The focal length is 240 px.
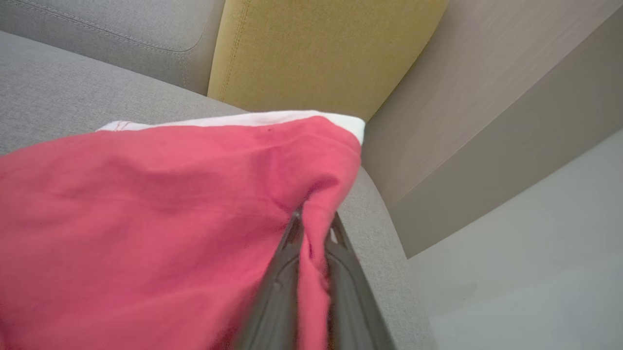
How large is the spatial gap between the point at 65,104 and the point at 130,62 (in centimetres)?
24.4

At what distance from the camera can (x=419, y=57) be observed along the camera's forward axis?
430 millimetres

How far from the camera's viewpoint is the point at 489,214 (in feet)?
1.701

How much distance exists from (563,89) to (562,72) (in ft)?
0.093

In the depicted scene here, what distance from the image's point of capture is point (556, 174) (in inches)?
16.55

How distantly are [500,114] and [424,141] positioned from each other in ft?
0.365

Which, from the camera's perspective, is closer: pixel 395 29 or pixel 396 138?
pixel 395 29

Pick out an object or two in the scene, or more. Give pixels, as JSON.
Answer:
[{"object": "garment", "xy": [146, 218]}]

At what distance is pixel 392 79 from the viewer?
1.379ft

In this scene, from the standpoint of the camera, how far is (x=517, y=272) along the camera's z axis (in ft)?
1.473

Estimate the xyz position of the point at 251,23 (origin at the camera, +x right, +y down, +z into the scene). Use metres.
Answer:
(-0.085, -0.242, 0.333)

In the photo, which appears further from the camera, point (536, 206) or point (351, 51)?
point (536, 206)

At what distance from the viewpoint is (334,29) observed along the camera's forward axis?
1.123 feet

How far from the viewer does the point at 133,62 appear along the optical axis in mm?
380

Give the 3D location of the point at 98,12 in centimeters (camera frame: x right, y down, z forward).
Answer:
(-33.0, -28.2, 34.9)

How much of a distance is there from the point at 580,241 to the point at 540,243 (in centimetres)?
5.8

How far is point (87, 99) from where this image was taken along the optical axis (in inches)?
8.29

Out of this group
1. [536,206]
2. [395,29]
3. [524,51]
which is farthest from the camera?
[536,206]
